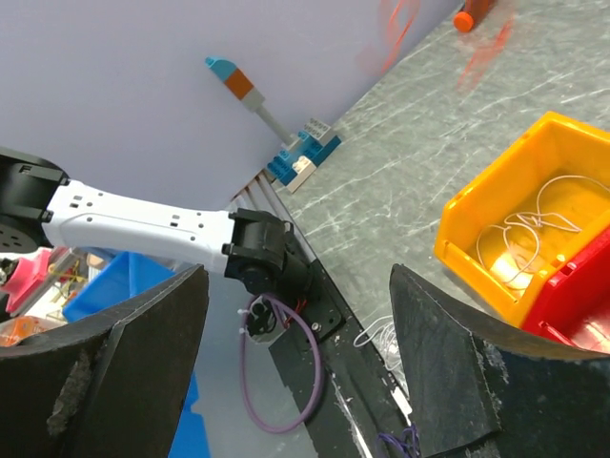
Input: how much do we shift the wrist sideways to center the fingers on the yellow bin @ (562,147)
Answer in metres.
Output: 0.260 meters to the right
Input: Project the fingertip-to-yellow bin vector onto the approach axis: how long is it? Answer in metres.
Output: 0.226 meters
